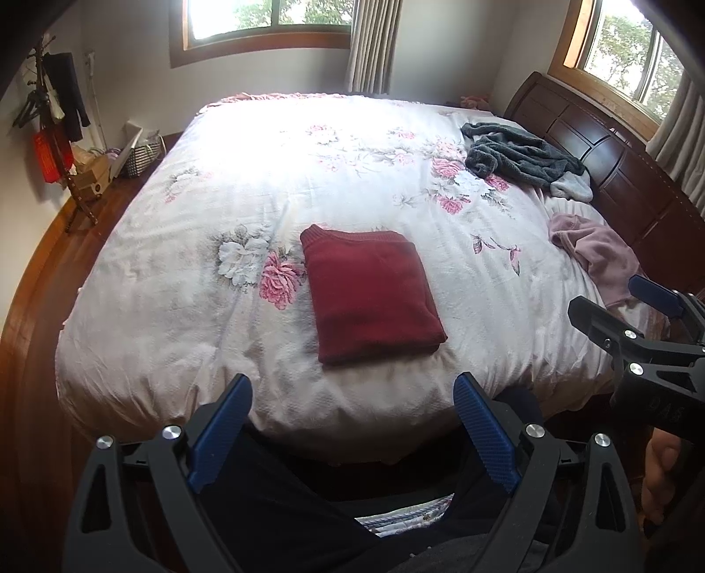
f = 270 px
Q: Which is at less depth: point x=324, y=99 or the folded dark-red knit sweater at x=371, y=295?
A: Closer: the folded dark-red knit sweater at x=371, y=295
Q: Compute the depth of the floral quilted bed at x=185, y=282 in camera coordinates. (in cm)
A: Roughly 48.8 centimeters.
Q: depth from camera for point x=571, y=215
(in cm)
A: 71.7 centimeters or so.
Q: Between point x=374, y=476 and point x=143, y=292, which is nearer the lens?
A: I'd say point x=143, y=292.
